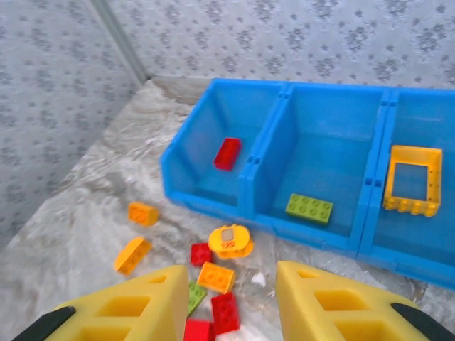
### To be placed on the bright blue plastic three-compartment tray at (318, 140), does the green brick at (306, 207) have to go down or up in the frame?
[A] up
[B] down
A

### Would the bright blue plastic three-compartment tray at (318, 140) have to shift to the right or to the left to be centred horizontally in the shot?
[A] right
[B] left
B

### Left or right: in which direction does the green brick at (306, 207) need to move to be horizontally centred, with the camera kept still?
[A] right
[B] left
B

